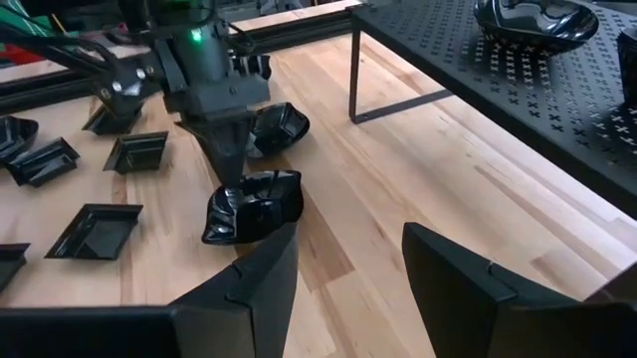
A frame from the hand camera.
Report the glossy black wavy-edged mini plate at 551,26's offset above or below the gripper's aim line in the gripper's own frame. up 8.0 cm
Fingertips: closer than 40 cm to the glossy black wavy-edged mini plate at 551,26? yes
